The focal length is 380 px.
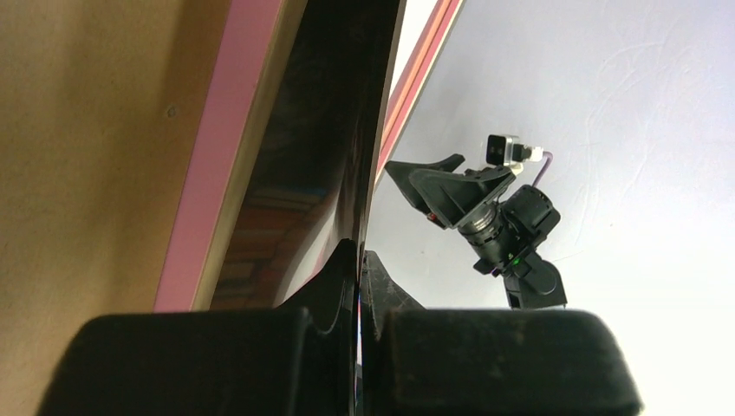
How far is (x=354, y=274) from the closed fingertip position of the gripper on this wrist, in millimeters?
37

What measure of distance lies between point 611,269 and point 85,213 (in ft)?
2.51

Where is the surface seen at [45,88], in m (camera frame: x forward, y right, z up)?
(0.079, -0.069, 0.026)

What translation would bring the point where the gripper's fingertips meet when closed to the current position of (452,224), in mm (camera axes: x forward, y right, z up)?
(286, 101, -1)

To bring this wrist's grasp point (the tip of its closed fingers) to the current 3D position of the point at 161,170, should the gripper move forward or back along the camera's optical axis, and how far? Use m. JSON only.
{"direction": "back", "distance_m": 0.025}

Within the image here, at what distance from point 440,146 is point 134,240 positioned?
0.59 m

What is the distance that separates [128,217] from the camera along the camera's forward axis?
4.75 inches

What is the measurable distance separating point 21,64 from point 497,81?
0.63 metres

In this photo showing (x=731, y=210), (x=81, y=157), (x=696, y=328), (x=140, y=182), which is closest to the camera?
(x=81, y=157)

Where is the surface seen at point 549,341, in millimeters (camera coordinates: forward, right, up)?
(33, 16, -12)

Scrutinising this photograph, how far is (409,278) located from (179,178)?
0.68 m

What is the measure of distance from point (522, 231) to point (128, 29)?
502mm

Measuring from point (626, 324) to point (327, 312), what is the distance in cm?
80.0

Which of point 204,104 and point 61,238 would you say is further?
point 204,104

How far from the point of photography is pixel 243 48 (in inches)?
4.59

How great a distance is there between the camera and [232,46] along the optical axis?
117 millimetres

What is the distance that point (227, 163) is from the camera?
0.428 feet

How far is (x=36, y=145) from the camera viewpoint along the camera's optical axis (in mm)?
83

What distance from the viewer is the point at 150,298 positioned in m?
0.16

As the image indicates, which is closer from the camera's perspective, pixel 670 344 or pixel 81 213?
pixel 81 213

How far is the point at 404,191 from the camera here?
505 mm

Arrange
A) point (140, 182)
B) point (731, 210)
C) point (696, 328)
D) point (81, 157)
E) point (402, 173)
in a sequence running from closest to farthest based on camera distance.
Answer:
point (81, 157), point (140, 182), point (402, 173), point (731, 210), point (696, 328)

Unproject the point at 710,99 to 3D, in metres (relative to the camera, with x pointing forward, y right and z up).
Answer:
(0.539, 0.499, 0.159)

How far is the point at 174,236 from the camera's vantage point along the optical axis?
0.479 feet

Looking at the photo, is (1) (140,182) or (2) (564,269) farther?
(2) (564,269)

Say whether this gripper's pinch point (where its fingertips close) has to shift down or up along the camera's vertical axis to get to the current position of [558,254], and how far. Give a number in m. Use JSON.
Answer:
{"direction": "down", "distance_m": 0.065}

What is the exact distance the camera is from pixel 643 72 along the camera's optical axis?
55.0cm
